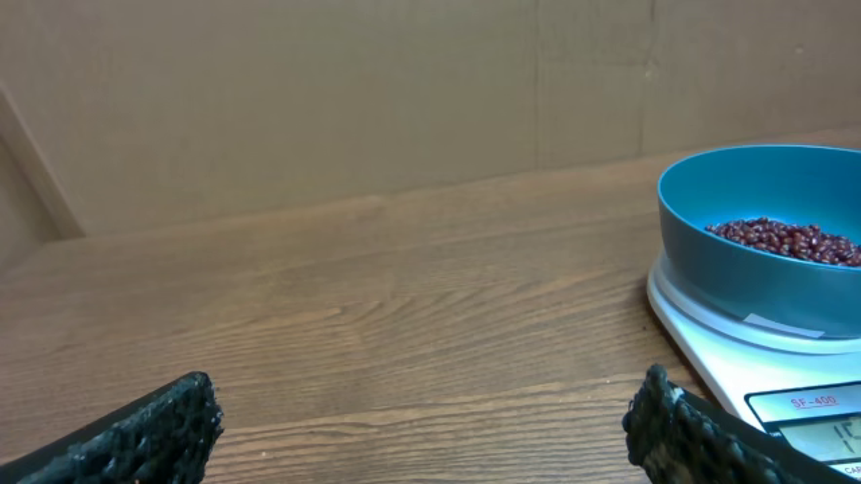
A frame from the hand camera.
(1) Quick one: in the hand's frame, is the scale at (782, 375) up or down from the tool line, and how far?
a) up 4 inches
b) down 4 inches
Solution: b
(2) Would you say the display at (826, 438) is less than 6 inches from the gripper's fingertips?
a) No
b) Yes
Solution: a
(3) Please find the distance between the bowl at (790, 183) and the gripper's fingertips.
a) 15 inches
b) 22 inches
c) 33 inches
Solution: a
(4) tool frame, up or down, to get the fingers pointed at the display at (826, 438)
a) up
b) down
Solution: b
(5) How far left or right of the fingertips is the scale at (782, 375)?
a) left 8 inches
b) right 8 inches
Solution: b
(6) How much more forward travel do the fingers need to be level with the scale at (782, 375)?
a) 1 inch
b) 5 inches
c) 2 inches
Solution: b
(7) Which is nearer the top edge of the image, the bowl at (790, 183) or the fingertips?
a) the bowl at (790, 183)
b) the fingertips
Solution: a
